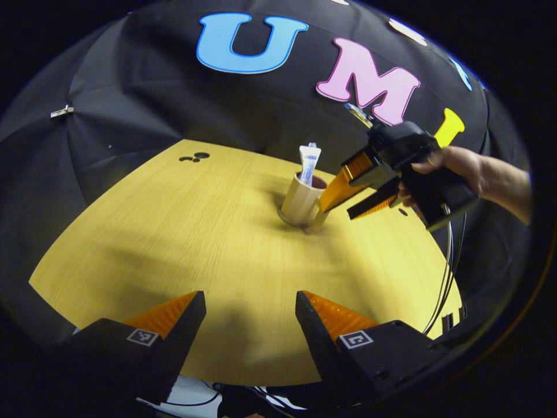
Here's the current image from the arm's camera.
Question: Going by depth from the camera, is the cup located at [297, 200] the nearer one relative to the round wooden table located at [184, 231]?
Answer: no

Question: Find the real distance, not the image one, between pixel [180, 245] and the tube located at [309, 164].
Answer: 296 mm

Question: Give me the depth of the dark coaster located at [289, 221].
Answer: 424 mm

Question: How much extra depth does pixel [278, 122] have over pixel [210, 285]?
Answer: 346 mm

